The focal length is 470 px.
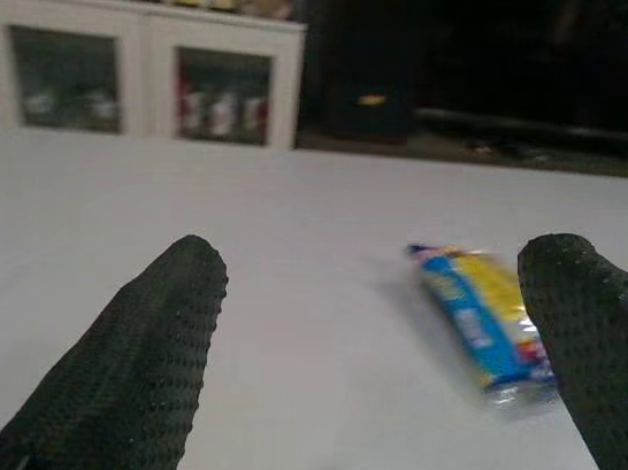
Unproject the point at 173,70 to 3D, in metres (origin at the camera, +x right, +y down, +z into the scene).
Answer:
(-0.311, -0.364, 1.043)

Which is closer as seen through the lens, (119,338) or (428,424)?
(119,338)

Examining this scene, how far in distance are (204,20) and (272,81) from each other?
7.63 inches

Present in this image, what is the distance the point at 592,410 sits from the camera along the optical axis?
7.6cm

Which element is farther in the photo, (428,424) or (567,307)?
(428,424)

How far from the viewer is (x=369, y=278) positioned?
0.40 metres

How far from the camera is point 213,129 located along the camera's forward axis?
1.17 m

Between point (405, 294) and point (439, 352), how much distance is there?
7.0cm

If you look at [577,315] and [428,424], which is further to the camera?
[428,424]

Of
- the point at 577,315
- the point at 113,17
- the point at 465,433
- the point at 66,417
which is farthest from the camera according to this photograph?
the point at 113,17

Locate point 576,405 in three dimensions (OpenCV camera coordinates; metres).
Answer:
(0.047, 0.030, 0.081)

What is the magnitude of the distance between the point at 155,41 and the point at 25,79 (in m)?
0.30

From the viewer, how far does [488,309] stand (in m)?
0.32

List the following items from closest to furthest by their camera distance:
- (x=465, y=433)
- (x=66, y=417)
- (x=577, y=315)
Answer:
(x=66, y=417), (x=577, y=315), (x=465, y=433)

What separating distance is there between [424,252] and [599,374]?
0.996ft

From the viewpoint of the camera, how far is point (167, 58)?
1026 mm

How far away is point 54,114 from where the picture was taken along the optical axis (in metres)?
1.12

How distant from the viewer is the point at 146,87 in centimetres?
104.8

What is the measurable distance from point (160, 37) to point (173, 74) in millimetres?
79

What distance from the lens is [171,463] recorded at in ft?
0.25

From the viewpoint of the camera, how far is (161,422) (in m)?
0.07

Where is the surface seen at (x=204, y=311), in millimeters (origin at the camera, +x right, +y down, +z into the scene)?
(-21, 15, 93)

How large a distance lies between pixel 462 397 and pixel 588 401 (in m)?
0.23
